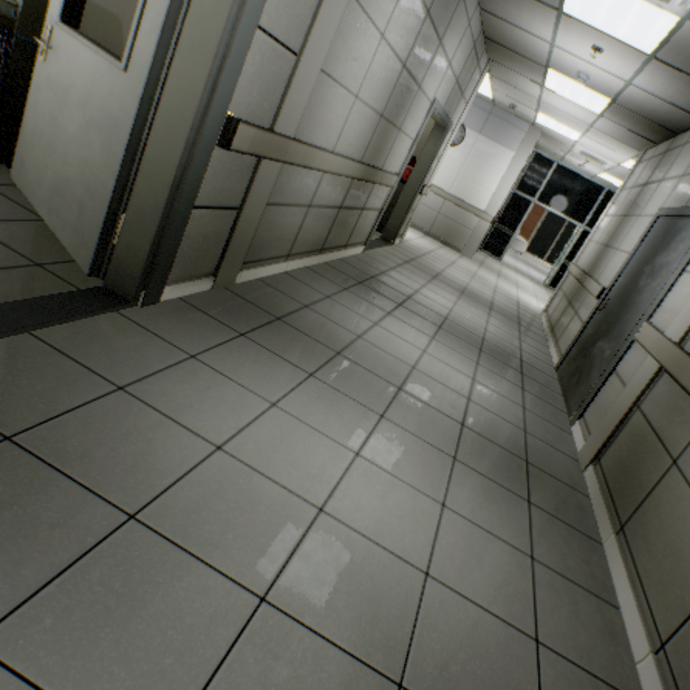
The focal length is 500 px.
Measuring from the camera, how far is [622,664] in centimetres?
199

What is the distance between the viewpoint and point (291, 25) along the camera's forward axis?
2.77 metres

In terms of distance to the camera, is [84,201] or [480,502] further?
[84,201]

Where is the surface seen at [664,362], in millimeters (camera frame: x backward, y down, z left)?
(-3079, 118, -2138)

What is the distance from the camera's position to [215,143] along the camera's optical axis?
2.70 meters

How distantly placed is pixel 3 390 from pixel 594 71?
259 inches

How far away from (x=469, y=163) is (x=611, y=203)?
408cm

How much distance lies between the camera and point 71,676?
127 centimetres

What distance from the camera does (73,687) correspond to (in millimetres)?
1252

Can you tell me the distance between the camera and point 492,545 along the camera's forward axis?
7.67ft

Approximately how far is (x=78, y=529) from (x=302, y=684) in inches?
31.6

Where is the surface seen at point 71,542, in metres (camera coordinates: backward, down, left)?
(-1.56, 0.57, 0.78)

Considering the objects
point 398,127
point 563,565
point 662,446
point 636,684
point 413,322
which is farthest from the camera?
point 398,127

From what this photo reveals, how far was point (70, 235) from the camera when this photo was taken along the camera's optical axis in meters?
3.07

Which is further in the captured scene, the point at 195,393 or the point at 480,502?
the point at 480,502

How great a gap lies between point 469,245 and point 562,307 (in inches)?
178

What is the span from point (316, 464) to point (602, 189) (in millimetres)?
14184

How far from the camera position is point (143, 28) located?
2.54 meters

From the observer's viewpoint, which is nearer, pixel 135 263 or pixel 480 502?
pixel 480 502

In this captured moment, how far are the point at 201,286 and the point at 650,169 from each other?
666cm

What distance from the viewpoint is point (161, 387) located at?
2.37m

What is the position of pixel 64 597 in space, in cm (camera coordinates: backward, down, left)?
(-142, 66, 72)

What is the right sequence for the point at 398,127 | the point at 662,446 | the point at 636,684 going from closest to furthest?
1. the point at 636,684
2. the point at 662,446
3. the point at 398,127
